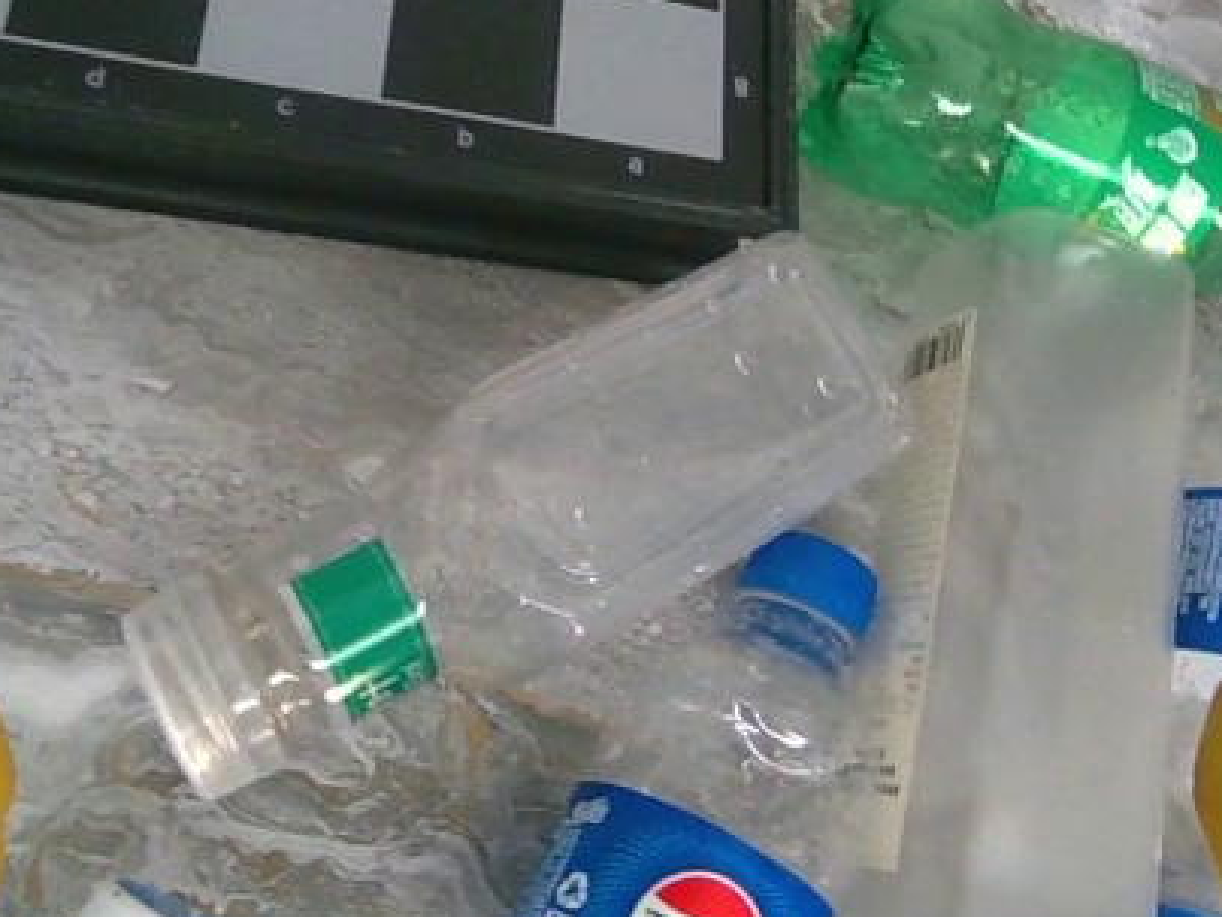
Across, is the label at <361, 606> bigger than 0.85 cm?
Yes
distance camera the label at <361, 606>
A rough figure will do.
Around 22 cm
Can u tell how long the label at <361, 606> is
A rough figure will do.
Around 3 cm
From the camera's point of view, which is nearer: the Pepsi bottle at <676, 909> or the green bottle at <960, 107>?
The Pepsi bottle
